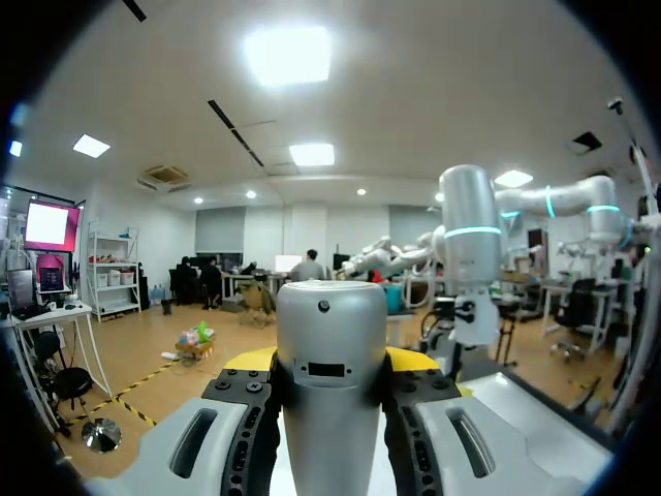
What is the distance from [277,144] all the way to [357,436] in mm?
3089

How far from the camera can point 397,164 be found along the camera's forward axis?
10.594 feet

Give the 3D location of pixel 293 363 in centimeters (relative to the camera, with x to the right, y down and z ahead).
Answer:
(-1.6, 4.2, 7.7)

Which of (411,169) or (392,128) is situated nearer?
(392,128)

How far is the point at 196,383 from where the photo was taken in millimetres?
1391

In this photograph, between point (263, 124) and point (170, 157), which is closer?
point (263, 124)

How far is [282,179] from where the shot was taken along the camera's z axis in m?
3.69

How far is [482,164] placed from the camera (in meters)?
2.74

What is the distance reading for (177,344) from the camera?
176.1 cm

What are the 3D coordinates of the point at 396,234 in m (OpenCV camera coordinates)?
(1.352, -0.490, 4.788)

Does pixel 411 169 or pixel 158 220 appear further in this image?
pixel 158 220

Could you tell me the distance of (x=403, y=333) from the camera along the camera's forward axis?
9.609ft

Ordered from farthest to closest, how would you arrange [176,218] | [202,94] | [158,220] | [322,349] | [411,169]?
1. [176,218]
2. [158,220]
3. [411,169]
4. [202,94]
5. [322,349]

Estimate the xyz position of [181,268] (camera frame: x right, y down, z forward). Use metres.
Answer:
(-3.573, 0.285, 4.145)

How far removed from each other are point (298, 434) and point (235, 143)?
3.11 meters

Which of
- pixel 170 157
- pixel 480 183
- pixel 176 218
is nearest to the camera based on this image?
pixel 480 183

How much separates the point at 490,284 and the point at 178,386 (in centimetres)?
215.7

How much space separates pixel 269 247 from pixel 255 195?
1213mm

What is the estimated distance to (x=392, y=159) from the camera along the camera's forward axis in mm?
3079

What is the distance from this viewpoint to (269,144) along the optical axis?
256.2 cm

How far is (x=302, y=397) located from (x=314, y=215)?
493.4 centimetres

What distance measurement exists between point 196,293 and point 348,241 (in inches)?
145.07

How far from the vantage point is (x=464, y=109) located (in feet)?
5.28
